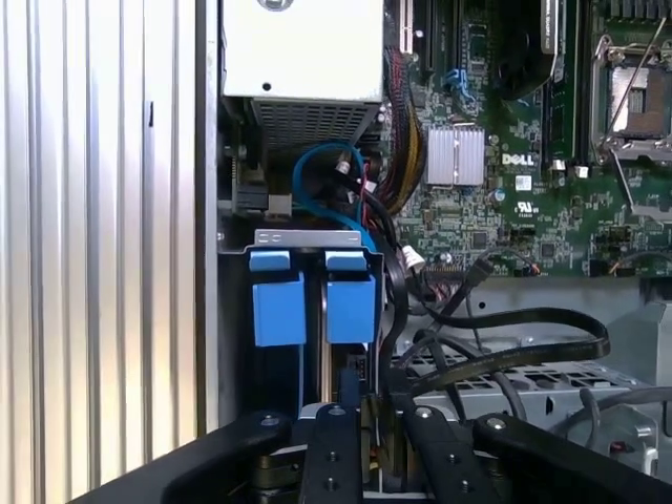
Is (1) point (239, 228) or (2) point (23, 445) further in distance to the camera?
(2) point (23, 445)

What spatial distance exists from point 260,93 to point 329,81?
0.03m

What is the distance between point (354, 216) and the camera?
229 millimetres

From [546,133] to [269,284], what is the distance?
0.863 ft

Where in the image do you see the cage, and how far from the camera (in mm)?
[352,265], 172 mm

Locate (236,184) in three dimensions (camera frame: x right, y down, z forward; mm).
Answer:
(-44, -32, 181)

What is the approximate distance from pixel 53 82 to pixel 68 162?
2.33 inches

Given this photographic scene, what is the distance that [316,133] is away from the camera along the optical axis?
0.21 meters

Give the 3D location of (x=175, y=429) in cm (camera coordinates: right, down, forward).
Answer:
(-12.6, 13.5, 32.2)

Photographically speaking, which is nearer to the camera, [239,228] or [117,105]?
[239,228]

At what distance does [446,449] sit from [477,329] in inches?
9.28

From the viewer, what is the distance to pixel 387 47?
0.769ft

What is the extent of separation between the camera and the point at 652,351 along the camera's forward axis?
0.26 metres

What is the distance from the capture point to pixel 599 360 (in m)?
0.30

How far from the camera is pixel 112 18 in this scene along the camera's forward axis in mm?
307

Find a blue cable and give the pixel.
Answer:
(320, 173)

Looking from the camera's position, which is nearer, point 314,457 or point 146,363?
point 314,457

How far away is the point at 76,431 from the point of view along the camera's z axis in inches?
12.28

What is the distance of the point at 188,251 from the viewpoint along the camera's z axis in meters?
0.32
